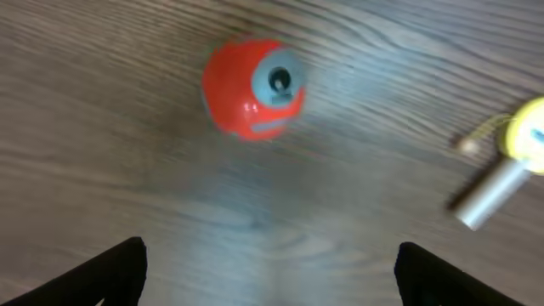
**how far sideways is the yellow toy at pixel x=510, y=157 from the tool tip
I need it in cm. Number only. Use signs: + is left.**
-16.1

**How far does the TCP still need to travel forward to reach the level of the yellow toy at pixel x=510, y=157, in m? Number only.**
0.094

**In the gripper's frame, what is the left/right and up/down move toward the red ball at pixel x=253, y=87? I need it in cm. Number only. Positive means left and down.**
[0.9, -4.3]

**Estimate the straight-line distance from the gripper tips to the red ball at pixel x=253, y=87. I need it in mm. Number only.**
75

